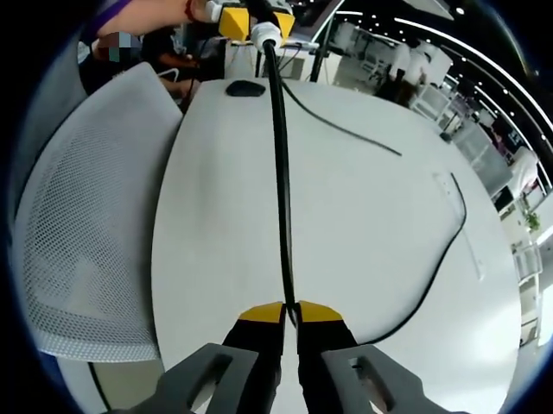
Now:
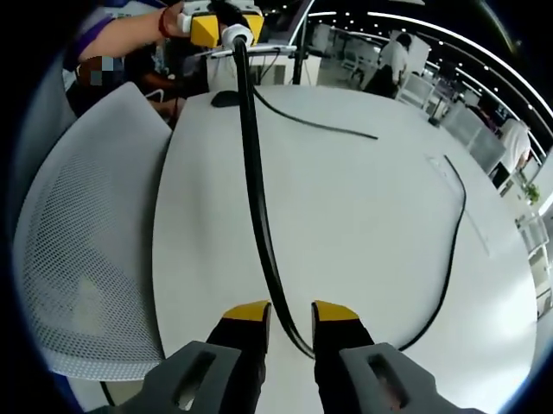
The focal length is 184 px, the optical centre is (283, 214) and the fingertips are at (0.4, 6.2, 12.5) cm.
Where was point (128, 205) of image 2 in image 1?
[132, 188]
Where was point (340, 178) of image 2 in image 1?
[347, 184]
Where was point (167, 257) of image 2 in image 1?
[167, 244]
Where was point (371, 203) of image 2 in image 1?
[372, 214]
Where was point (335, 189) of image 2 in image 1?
[340, 195]
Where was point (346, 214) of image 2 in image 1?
[346, 221]
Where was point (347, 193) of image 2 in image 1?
[351, 201]
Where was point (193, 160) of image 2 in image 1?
[203, 148]
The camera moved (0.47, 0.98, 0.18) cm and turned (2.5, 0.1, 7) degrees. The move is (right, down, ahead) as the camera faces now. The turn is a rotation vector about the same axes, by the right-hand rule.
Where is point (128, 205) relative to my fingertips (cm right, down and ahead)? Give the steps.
Same point in image 1: (132, 188)
Lens distortion: large, but it has little effect on this depth
With the camera's turn undone = (132, 188) rotated by (-2.5, -0.1, -7) degrees = (130, 215)
Disparity in y = 215 − 205 = 10 px
Pixels from centre = 215 − 214 = 1 px
Depth = (focal length × move down − pixels from centre × move ahead) ÷ disparity = (184 × 0.98 − 1 × 0.18) ÷ 10 = (180.32 − 0.18) ÷ 10 = 180.14 ÷ 10 = 18.0 cm
Right of the camera ≈ -20.8 cm
Down from the camera ≈ -1.2 cm
Offset = (right, down, depth) − fingertips = (-20.8, -1.2, 18.0) − (0.4, 6.2, 12.5) = (-21.2, -7.4, 5.5) cm
Is that point where the fingertips would close? no
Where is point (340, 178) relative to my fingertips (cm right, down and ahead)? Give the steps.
Same point in image 1: (347, 184)
Lens distortion: small
With the camera's turn undone = (347, 184) rotated by (-2.5, -0.1, -7) degrees = (343, 185)
Disparity in y = 185 − 178 = 7 px, too small to triangulate
Estimated depth ≈ 26.2 cm
Right of the camera ≈ 8.5 cm
Down from the camera ≈ -5.4 cm
Offset = (right, down, depth) − fingertips = (8.5, -5.4, 26.2) − (0.4, 6.2, 12.5) = (8.1, -11.6, 13.7) cm
Is that point where the fingertips would close? no
